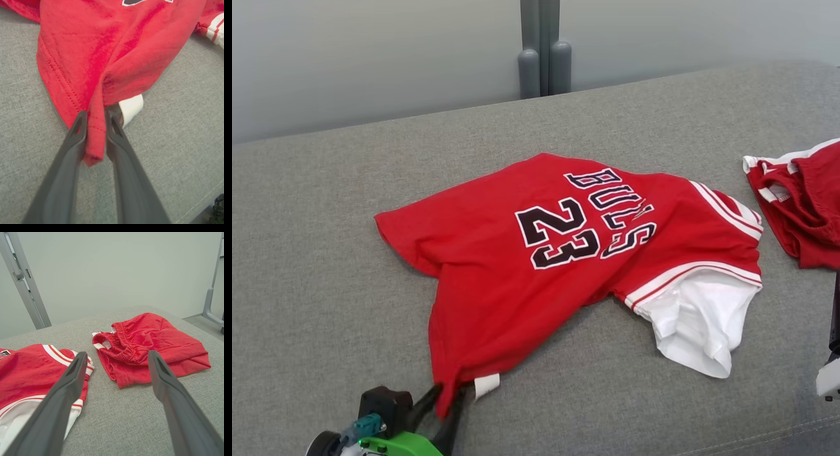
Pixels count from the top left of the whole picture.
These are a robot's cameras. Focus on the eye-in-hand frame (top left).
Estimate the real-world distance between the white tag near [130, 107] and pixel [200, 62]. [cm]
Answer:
13.9 cm
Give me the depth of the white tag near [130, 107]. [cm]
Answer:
12.2 cm
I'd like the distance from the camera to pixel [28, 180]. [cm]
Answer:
9.6 cm
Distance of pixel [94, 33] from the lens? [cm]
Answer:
15.1 cm
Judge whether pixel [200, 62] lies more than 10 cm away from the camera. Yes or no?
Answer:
yes
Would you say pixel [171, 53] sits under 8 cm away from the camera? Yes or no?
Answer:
no
